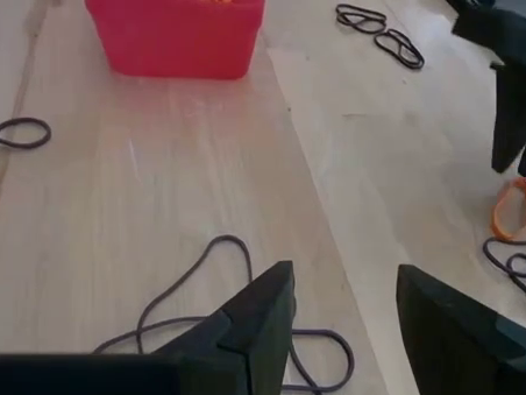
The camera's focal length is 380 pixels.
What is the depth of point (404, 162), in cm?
30.7
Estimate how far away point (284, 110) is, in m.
0.31
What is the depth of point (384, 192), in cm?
28.0
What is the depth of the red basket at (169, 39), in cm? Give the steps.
Physical size ≈ 11.1 cm
Edges: (101, 39), (255, 39)
Apparent size = 255 − 101 = 154 px
Depth = focal length × physical size / apparent size = 380 × 11.1 / 154 = 27.4 cm
